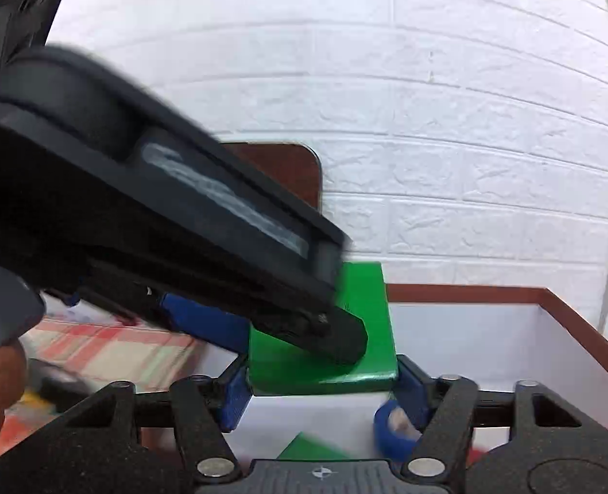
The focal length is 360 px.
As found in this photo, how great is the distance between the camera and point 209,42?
1.353ft

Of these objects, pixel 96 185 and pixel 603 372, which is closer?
pixel 96 185

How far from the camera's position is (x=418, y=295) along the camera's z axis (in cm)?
28.7

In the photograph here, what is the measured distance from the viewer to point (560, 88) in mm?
385

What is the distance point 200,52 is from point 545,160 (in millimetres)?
496

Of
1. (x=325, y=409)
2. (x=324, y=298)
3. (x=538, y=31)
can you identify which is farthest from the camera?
(x=538, y=31)

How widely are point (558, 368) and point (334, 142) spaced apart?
0.352 metres

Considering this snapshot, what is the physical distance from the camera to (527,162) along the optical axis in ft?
1.361

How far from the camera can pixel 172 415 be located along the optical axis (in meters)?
0.073

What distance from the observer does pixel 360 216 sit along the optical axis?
447 millimetres

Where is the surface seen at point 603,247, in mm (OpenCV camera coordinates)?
(477, -9, 426)

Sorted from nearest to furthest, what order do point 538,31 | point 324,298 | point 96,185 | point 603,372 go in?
point 96,185 < point 324,298 < point 603,372 < point 538,31

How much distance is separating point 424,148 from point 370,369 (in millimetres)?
370

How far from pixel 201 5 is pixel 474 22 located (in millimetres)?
373

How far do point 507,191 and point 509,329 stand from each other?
22.4cm

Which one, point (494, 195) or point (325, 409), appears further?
point (494, 195)

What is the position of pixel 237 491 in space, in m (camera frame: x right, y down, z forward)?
(-0.011, 0.039, 0.048)

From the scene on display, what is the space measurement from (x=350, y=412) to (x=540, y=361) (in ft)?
0.604

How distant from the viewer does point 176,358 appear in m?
0.374

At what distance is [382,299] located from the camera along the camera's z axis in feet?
0.474

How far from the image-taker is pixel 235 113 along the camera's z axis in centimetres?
43.1

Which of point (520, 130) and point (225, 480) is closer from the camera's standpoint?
point (225, 480)

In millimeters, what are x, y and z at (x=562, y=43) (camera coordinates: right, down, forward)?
(380, -319, 369)
